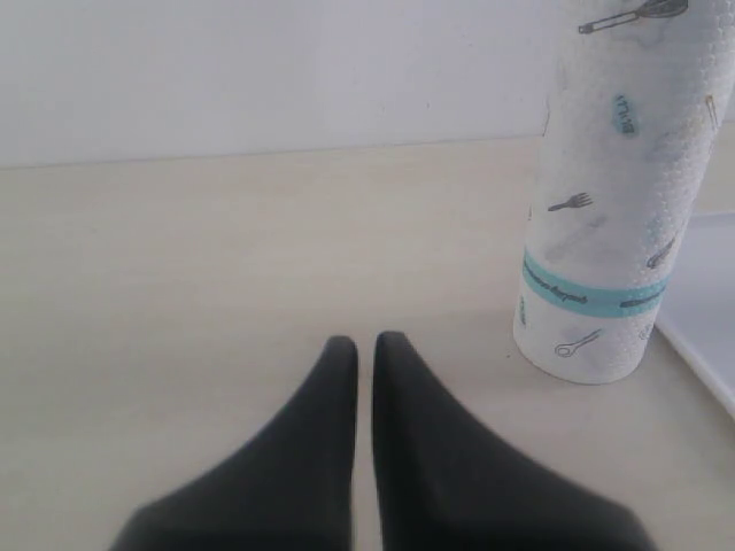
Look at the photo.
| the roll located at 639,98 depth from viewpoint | 10 inches |
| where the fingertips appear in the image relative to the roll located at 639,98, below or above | below |
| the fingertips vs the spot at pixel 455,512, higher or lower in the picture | higher |
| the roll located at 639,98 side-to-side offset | right 5 inches |
